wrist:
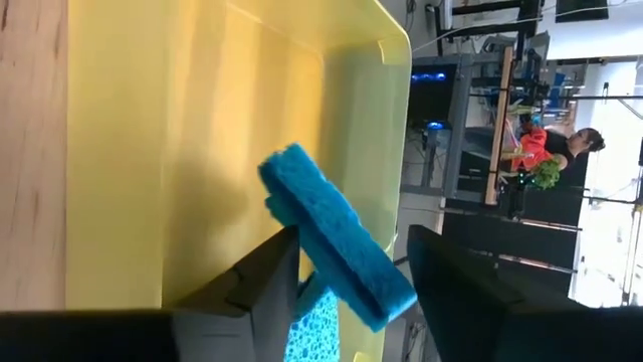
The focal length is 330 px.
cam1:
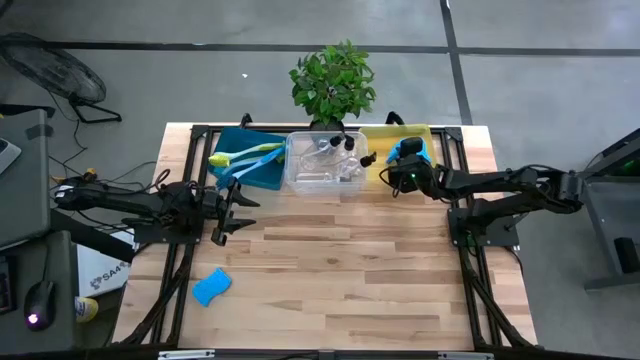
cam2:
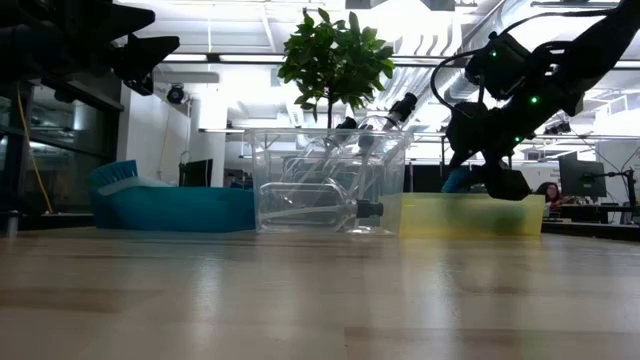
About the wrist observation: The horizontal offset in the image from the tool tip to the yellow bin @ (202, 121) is 7.3 cm left.
